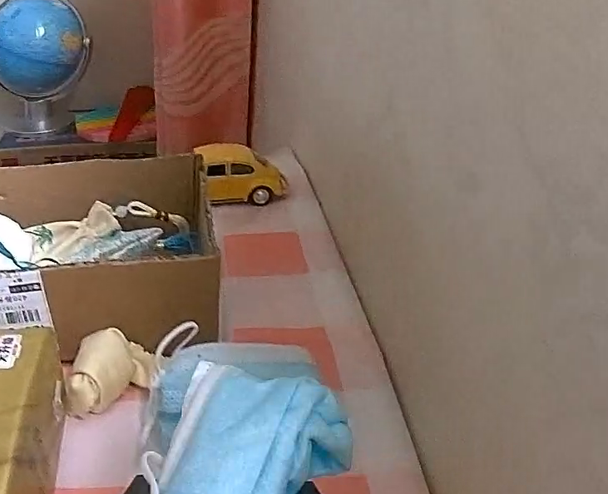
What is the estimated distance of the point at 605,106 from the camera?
0.17 meters

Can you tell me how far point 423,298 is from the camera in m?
0.31

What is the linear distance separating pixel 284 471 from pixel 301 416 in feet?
0.05

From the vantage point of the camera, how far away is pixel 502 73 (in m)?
0.23

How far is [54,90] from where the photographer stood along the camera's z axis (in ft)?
3.73

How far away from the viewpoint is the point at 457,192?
27.6cm

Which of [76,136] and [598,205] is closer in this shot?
[598,205]

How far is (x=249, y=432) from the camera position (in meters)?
0.13

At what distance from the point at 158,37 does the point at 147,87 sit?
0.45 m

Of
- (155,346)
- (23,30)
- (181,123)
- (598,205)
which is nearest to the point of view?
(598,205)

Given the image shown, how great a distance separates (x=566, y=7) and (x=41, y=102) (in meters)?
1.18

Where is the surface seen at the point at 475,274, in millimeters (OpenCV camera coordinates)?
(73, 10, 258)

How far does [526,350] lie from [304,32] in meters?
0.45

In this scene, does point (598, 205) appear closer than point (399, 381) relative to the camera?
Yes

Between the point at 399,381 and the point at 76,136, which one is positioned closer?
the point at 399,381

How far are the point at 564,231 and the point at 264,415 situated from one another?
0.392 feet

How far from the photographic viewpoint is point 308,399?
0.469 ft

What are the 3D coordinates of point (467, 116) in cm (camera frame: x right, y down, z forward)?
(7.2, -5.9, 26.5)

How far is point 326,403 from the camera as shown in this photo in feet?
0.48

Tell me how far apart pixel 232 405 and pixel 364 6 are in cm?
33.3

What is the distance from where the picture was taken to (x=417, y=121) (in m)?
0.32

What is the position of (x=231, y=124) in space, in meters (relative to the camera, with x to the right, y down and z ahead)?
(-0.112, -0.198, 0.981)

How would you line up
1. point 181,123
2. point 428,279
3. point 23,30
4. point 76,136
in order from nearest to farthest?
point 428,279 < point 181,123 < point 23,30 < point 76,136
